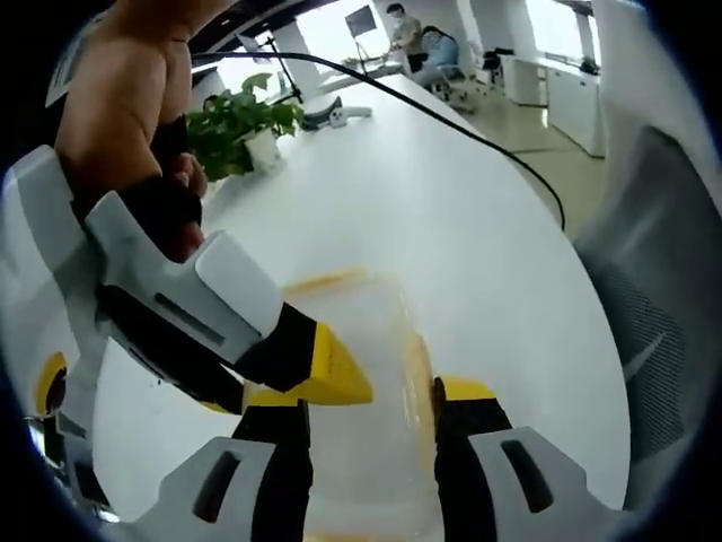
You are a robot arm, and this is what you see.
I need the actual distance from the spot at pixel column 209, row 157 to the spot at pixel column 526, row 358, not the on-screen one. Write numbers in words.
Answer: Seventy centimetres.
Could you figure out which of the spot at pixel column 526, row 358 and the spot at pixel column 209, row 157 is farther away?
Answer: The spot at pixel column 209, row 157.
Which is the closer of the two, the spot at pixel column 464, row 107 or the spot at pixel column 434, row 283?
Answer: The spot at pixel column 434, row 283.
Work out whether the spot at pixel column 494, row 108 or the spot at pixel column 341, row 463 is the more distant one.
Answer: The spot at pixel column 494, row 108.
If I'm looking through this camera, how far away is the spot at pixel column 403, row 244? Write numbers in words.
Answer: Twenty-six centimetres.
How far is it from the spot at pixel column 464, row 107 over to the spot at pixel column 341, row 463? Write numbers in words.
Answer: Three hundred fifty-four centimetres.
